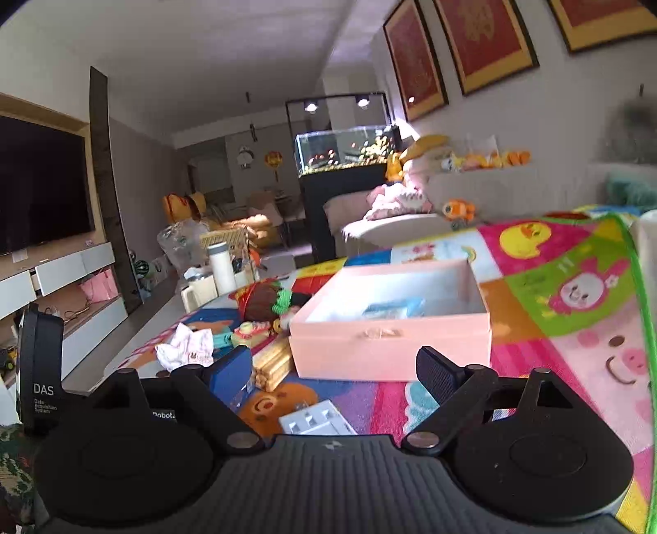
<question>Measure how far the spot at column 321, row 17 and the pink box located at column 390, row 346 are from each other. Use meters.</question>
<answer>Approximately 3.1 m.</answer>
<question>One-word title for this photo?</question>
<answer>Playroom</answer>
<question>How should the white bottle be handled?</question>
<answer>Grip its sides gently, keeping it upright.</answer>
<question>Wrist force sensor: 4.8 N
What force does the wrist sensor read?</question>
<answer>4.8 N</answer>
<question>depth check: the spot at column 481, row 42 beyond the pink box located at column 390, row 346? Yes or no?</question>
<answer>Yes.</answer>
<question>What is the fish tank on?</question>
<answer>The fish tank is on a black stand.</answer>
